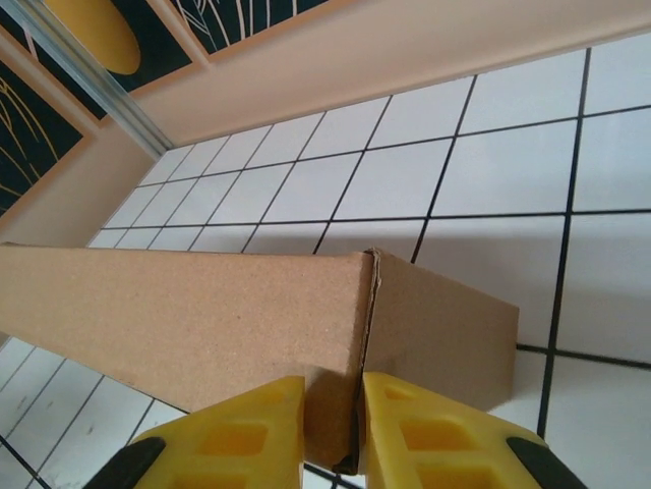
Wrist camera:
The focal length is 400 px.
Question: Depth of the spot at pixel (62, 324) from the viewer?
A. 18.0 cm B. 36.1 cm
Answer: A

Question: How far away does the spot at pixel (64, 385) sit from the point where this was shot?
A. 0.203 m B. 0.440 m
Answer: B

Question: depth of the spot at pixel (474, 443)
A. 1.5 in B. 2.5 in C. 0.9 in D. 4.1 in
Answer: B

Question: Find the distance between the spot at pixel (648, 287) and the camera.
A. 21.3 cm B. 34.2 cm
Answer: A

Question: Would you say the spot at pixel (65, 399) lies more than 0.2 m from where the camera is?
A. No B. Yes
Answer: B

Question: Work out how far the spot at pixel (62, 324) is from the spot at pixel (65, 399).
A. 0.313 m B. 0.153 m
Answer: A

